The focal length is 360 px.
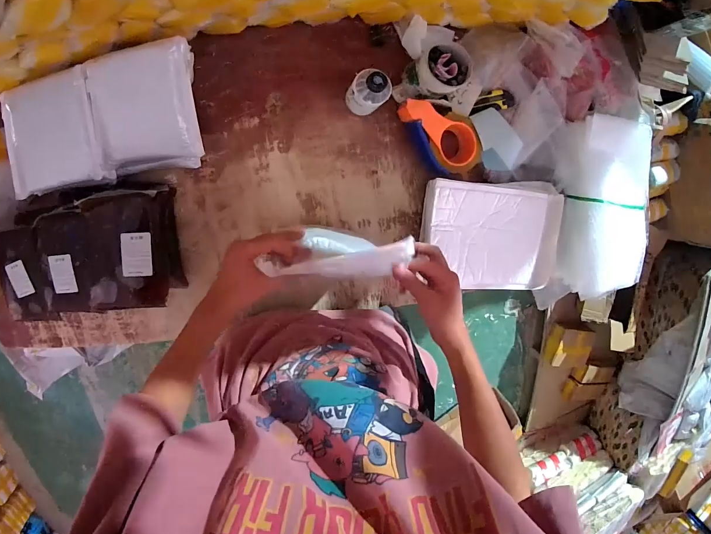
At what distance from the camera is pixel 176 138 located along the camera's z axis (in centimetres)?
48.6

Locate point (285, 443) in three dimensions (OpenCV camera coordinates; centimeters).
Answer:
(-6.1, 16.7, 30.3)

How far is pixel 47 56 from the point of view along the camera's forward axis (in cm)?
31.3

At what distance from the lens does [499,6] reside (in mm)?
460

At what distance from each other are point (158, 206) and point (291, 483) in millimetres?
436

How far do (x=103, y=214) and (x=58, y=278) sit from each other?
6.00 inches

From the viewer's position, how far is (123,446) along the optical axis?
25.9cm

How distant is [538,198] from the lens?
0.62 metres

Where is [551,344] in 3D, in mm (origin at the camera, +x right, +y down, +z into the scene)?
(964, 388, 1540)

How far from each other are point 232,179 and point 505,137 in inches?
19.84

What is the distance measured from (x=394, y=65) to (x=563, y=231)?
18.44 inches

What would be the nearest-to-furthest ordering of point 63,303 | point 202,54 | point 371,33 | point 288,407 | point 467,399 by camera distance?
point 288,407 → point 467,399 → point 63,303 → point 202,54 → point 371,33

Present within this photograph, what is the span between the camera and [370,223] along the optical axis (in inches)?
25.97

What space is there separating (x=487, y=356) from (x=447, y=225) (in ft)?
4.13

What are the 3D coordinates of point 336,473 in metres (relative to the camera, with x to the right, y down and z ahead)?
(-0.011, 0.173, 0.266)

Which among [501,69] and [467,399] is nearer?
[467,399]

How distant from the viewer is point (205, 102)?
54.6 centimetres

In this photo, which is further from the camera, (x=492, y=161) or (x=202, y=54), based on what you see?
(x=492, y=161)

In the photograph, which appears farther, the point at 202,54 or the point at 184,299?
the point at 184,299

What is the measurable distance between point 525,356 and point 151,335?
1.65m

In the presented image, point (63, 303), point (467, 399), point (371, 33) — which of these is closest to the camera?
point (467, 399)

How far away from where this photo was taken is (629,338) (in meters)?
1.27

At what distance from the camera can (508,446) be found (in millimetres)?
375
